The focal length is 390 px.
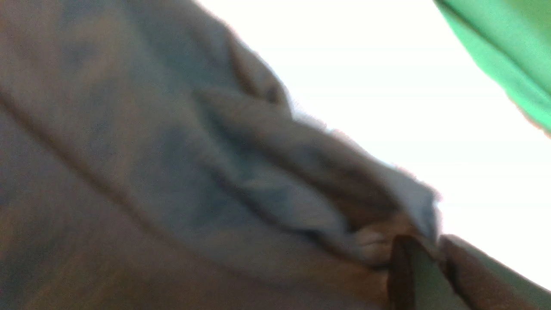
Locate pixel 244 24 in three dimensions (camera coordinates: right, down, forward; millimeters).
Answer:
(-16, -57, 163)

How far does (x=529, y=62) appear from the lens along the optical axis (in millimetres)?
190

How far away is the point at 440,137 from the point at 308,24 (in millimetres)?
79

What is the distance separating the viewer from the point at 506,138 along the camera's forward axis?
0.621ft

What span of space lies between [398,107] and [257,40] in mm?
69

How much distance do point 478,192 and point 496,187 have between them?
10mm

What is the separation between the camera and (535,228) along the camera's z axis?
18.2cm

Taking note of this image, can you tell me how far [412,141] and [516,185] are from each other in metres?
0.057

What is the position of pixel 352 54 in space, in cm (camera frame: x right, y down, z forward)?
(3.1, -4.8, 17.5)

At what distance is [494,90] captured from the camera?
0.193 meters

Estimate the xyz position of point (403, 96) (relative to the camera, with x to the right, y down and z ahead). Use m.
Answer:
(0.055, -0.030, 0.178)

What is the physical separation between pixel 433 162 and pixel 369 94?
42mm

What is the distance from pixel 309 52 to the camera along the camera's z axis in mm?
169

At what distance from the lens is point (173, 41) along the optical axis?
16.1 centimetres

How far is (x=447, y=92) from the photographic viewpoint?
18.5cm

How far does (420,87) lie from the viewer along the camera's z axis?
18.2 centimetres

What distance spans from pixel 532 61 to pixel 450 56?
0.040m

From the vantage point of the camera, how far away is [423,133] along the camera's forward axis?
0.581 ft
